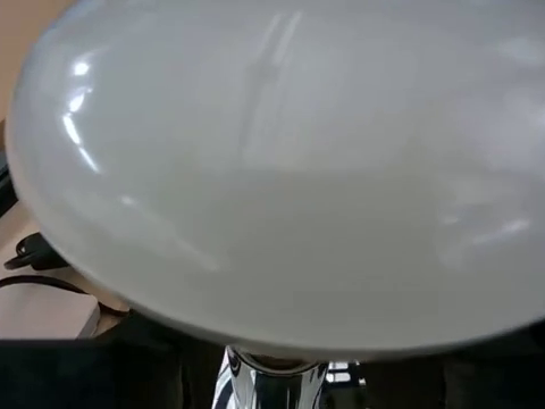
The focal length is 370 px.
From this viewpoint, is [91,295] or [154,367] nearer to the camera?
[154,367]

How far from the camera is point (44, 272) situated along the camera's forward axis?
220 mm

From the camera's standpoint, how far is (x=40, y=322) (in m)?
0.19

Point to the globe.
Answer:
(307, 170)

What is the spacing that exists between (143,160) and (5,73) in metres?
0.49

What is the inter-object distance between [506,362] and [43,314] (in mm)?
221

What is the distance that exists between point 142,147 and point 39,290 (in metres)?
0.20

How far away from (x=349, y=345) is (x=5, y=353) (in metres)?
0.04

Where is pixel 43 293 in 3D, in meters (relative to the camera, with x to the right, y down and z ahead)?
(-0.135, 0.053, 0.205)

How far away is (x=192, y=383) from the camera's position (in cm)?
6.3

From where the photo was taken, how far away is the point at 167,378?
0.165ft

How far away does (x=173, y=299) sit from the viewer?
4.8 centimetres

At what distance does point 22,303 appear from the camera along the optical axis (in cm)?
19.9

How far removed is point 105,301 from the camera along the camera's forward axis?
0.694 feet

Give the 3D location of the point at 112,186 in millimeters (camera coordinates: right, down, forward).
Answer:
(-24, -3, 53)

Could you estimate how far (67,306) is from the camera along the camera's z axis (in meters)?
0.20
